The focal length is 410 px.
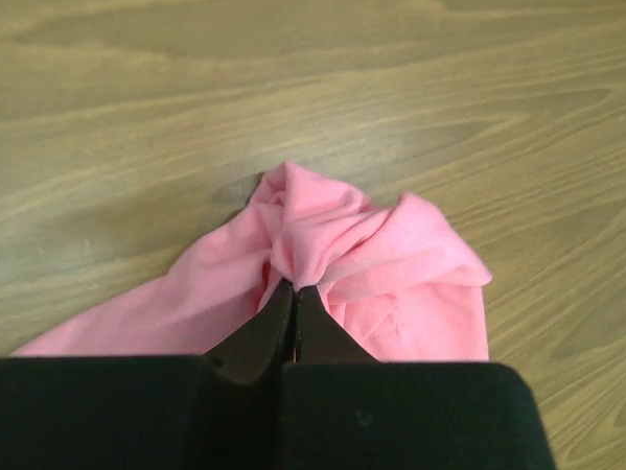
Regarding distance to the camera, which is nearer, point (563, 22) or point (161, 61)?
point (161, 61)

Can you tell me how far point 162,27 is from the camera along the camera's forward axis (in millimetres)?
162

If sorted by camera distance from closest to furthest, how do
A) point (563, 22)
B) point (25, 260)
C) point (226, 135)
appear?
1. point (25, 260)
2. point (226, 135)
3. point (563, 22)

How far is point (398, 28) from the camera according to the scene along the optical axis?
0.662 feet

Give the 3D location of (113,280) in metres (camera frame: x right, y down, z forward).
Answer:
(-0.076, 0.017, 0.156)

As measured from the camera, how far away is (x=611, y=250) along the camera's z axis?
0.855 feet

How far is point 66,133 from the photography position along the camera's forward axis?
0.150m

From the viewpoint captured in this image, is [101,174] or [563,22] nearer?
[101,174]

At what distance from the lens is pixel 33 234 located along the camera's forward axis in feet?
0.481

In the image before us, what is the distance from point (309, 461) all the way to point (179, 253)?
147 millimetres

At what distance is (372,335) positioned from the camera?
0.174 metres

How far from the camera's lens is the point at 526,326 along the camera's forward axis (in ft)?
0.766

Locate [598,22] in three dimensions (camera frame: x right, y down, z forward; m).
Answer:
(0.180, -0.134, 0.255)

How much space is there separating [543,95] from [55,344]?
0.900ft

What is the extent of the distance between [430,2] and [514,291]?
16.3 cm

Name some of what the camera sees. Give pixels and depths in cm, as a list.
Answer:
- pink cloth (323, 241): 14.2 cm

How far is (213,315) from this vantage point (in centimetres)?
15.9

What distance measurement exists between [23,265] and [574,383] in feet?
0.969
